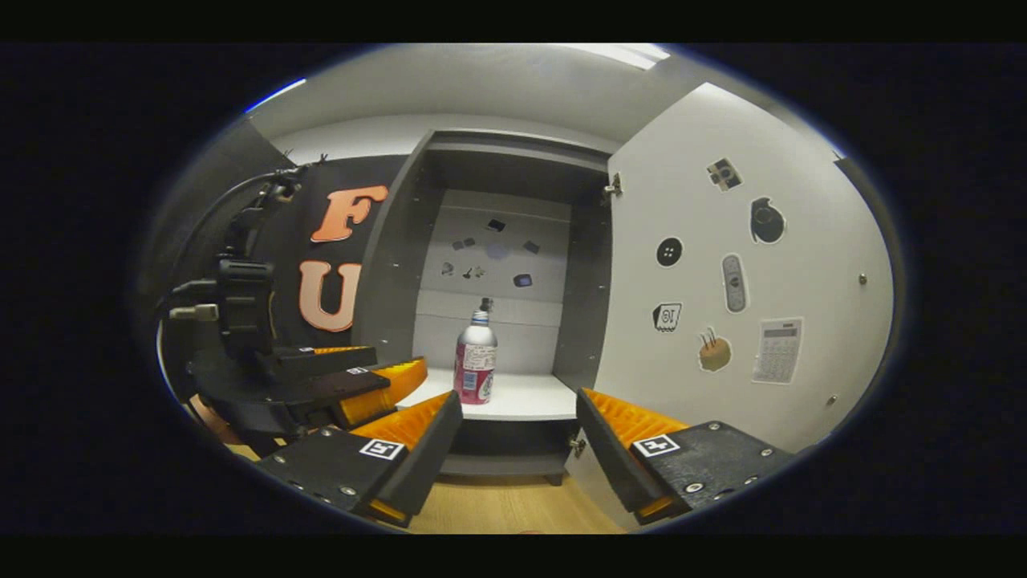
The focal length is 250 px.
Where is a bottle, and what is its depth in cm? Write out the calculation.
Location: (476, 343)
Opposite edges: (456, 349), (495, 352)
Size in pixels = √((495 − 456)² + (352 − 349)²) = 39 px
True size ≈ 7.1 cm
Depth = focal length × true size / size in pixels = 250 × 7.1 / 39 = 45.5 cm
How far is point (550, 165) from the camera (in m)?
0.424
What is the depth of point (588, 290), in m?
0.523
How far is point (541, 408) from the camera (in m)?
0.414
